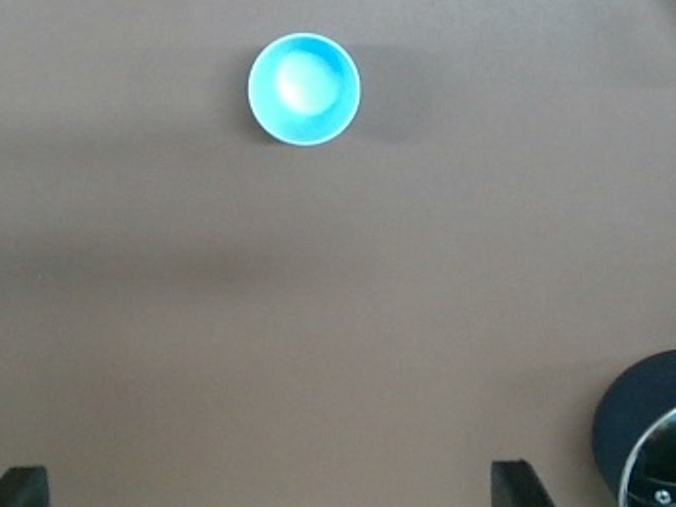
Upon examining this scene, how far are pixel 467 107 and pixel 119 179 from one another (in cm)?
28.9

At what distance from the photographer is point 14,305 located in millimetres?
648

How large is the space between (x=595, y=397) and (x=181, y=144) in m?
0.417

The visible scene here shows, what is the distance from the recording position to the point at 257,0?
572 mm

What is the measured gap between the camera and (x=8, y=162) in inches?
24.01

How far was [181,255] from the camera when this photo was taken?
2.078 feet

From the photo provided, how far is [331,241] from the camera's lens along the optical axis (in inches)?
24.77

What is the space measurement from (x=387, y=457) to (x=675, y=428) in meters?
0.241

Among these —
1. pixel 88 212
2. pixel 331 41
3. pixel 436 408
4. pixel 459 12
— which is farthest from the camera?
pixel 436 408

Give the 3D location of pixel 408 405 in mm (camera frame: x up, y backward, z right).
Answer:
(-132, -673, 62)

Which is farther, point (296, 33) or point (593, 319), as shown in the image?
point (593, 319)

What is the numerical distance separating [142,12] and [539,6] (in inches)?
12.16

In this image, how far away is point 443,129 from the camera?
0.601 meters

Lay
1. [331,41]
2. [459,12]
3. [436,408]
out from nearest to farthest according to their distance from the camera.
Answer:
[331,41]
[459,12]
[436,408]

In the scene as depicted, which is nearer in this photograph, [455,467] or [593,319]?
[593,319]

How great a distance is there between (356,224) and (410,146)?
0.257 ft

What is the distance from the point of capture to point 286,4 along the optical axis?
57.2 centimetres

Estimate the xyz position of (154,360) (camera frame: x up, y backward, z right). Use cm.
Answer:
(-9.3, -66.2, -16.1)

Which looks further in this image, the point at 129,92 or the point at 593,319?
the point at 593,319

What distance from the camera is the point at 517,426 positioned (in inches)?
26.72

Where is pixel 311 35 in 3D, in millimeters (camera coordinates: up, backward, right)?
(159, -538, -19)

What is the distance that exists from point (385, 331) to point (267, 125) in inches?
8.18

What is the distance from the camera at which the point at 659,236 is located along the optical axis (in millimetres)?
626
